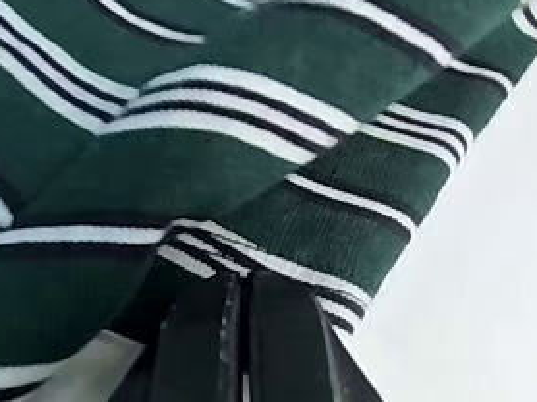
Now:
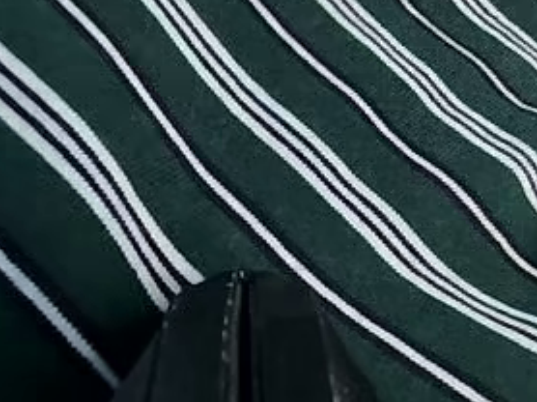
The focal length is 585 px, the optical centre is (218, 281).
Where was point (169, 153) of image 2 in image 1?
out of view
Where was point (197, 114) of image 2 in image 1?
out of view
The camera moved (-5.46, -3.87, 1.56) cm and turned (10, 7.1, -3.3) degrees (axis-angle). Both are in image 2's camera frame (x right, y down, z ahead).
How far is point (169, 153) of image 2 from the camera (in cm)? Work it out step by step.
In image 1: out of view, so can't triangulate
Depth ≈ 10.8 cm
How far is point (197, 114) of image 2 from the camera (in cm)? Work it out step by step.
In image 1: out of view, so can't triangulate
Depth ≈ 11.5 cm
